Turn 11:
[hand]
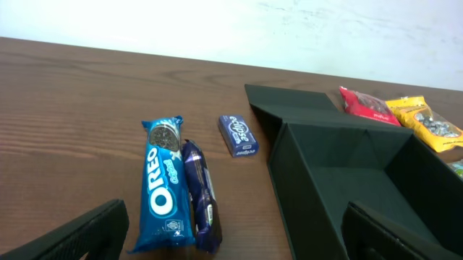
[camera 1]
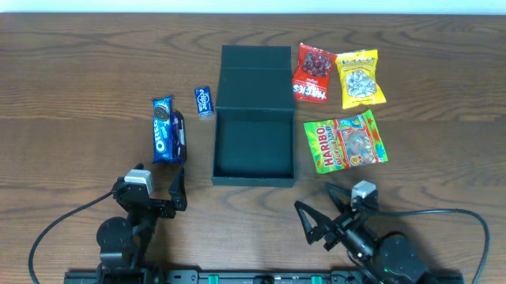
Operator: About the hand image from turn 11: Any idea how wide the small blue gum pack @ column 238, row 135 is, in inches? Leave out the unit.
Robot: 1.6
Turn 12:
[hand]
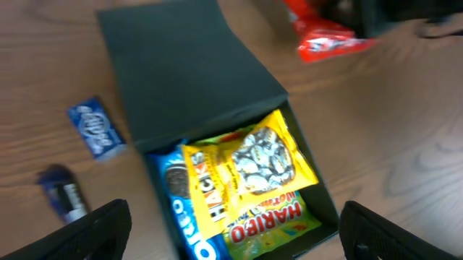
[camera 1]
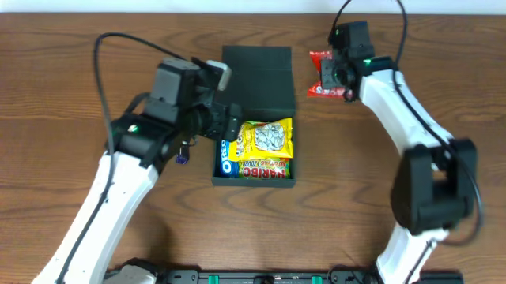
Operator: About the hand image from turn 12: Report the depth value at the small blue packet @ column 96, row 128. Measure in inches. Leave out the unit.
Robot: 11.6
